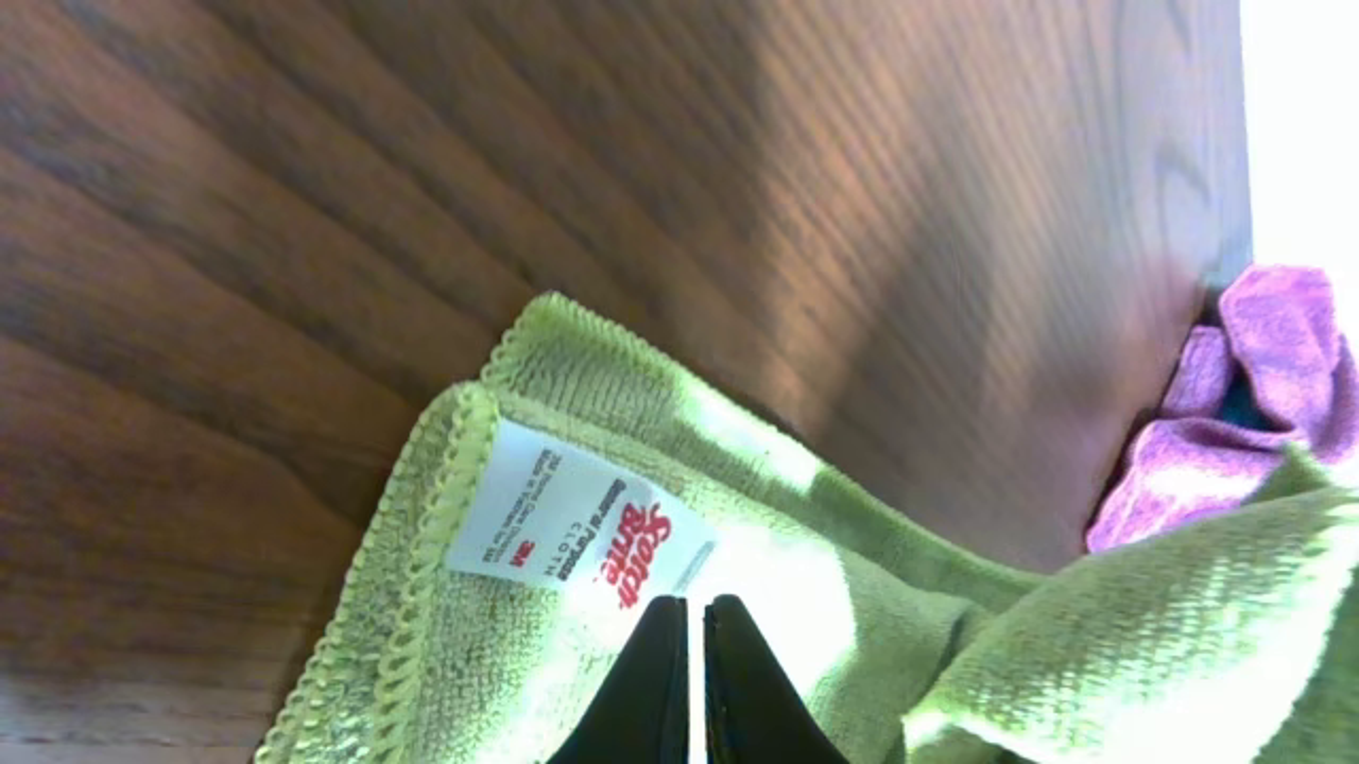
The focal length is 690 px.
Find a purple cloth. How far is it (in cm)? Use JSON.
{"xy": [1200, 463], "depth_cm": 35.9}
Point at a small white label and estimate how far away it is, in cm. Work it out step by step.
Position in the image: (574, 523)
Opposite edges: (565, 588), (614, 466)
Size in the image = sqrt((614 - 565)^2 + (588 - 466)^2) = 131 px
Real size ≈ 2.2 cm
Depth = focal length * real size / size in the image = 690 * 2.2 / 131 = 11.6 cm
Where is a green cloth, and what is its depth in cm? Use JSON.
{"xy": [483, 690], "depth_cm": 10.6}
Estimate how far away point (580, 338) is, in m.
0.11
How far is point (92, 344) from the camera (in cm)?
7.2
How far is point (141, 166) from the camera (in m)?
0.07
